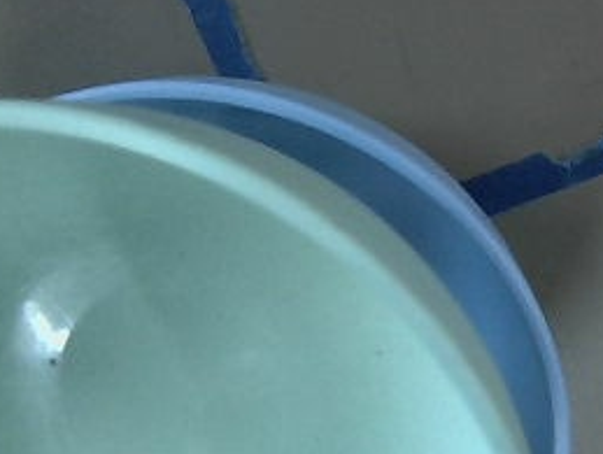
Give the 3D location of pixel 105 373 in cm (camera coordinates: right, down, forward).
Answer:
(-3.5, 2.6, 20.4)

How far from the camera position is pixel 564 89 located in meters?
0.226

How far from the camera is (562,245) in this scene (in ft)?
0.785

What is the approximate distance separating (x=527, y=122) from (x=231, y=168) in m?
0.102

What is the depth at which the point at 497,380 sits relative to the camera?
151 mm

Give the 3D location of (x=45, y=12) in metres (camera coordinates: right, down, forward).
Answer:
(-0.056, -0.047, 0.246)

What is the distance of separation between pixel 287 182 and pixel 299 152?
53 millimetres

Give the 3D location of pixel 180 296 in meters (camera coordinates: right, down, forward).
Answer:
(-0.021, 0.012, 0.197)

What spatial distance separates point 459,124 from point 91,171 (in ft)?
0.291

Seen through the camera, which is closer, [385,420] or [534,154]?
[385,420]

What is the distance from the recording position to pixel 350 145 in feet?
0.657

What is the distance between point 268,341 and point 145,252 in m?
0.026

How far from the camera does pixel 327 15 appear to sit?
0.232 meters

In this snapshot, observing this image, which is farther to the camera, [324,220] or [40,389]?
[40,389]

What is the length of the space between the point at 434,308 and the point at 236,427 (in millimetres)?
67

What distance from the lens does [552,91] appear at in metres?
0.227

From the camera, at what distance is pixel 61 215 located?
0.187 metres

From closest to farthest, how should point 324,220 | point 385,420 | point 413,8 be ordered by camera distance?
point 324,220, point 385,420, point 413,8

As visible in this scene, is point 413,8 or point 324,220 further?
point 413,8

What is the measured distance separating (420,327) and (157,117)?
0.049 meters

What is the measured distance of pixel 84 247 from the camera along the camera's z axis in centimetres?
19.4

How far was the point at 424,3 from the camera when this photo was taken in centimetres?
22.7

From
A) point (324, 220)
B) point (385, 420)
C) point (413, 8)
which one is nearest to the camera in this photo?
point (324, 220)
